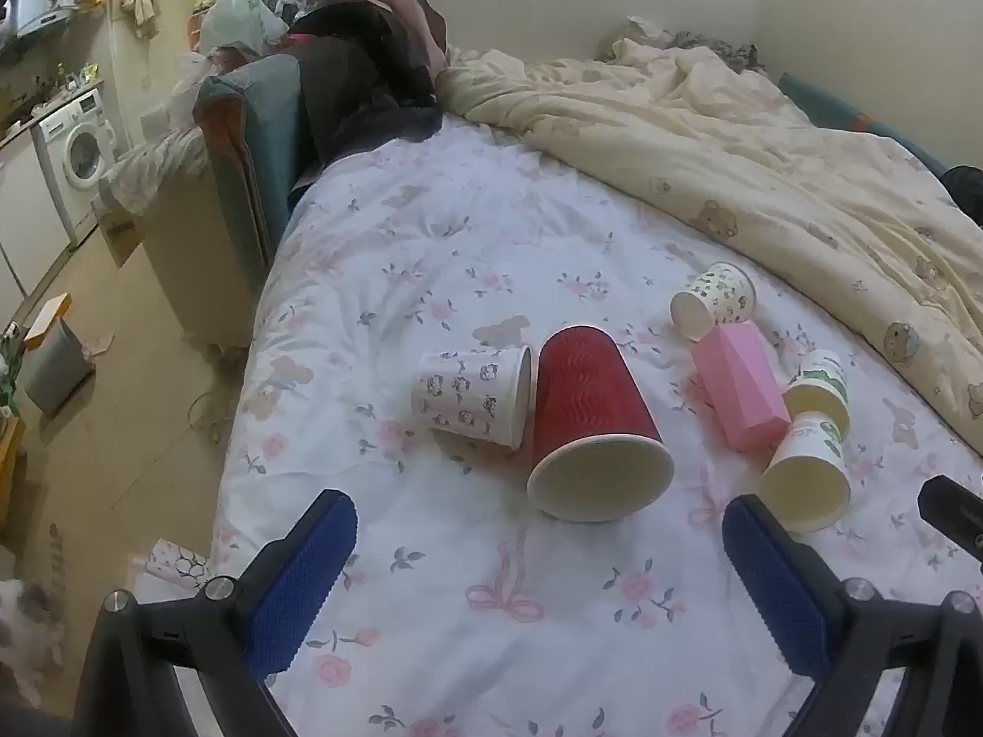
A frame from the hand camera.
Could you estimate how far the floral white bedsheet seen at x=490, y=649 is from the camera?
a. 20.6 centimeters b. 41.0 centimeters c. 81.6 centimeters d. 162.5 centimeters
a.
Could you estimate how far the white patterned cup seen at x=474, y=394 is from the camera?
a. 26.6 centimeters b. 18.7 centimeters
a.
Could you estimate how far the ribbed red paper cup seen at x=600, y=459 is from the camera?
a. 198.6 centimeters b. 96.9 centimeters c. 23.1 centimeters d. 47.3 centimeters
c.
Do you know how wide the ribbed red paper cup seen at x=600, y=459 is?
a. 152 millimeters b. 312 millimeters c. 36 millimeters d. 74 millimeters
d.
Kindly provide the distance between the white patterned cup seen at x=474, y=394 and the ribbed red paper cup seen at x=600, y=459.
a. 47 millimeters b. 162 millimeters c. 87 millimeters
c.
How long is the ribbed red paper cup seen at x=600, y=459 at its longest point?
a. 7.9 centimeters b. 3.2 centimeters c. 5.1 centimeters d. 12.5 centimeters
d.
